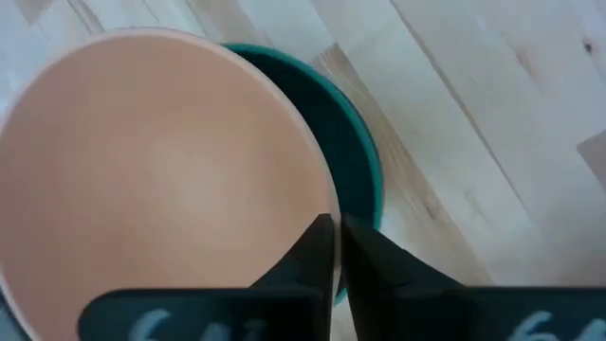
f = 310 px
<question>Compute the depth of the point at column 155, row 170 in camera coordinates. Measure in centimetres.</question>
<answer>13.9</answer>
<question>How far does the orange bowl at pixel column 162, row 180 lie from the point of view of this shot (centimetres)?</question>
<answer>14.0</answer>
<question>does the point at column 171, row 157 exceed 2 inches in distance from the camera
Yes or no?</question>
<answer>yes</answer>
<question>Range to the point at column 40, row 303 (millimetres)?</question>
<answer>130</answer>
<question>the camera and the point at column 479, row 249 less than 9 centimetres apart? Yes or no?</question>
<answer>no</answer>
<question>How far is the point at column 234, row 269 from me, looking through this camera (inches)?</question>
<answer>5.4</answer>
